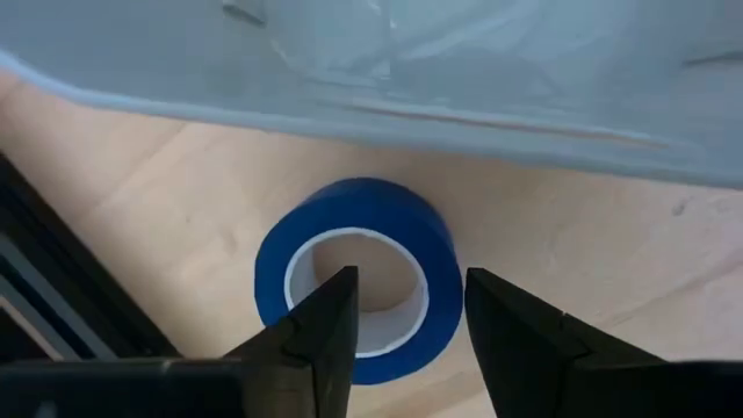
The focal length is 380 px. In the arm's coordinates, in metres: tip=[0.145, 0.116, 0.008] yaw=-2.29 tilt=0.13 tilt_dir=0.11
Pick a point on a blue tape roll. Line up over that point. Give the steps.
Blue tape roll: pixel (350, 249)
Where the gripper would land: (409, 278)
Error right in the picture: about -0.020 m
Error up in the picture: about 0.003 m
Picture right, in the arm's axes = (cos(yaw), sin(yaw)) = (cos(-2.29), sin(-2.29)) = (-0.659, -0.752)
Picture up, in the arm's axes = (-sin(yaw), cos(yaw)) = (0.752, -0.659)
Move = error right * picture right + error up * picture up = -0.020 * (-0.659, -0.752) + 0.003 * (0.752, -0.659) = (0.015, 0.013) m
Target = tip + move = (0.145, 0.116) + (0.015, 0.013) = (0.160, 0.129) m
Length of the move = sqrt(0.015^2 + 0.013^2) = 0.01985 m
Already lined up (within 0.02 m)? 0.01985 < 0.02, so yes
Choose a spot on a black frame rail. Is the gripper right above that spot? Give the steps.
Black frame rail: pixel (47, 292)
Where the gripper would land: (409, 278)
Error right in the picture: about -0.119 m
Error up in the picture: about -0.010 m
Picture right, in the arm's axes = (cos(yaw), sin(yaw)) = (cos(-2.29), sin(-2.29)) = (-0.659, -0.752)
Picture up, in the arm's axes = (-sin(yaw), cos(yaw)) = (0.752, -0.659)
Move = error right * picture right + error up * picture up = -0.119 * (-0.659, -0.752) + (-0.010) * (0.752, -0.659) = (0.071, 0.096) m
Target = tip + move = (0.145, 0.116) + (0.071, 0.096) = (0.216, 0.212) m
Length of the move = sqrt(0.071^2 + 0.096^2) = 0.119 m
Lined up (within 0.02 m)? 0.119 >= 0.02, so no
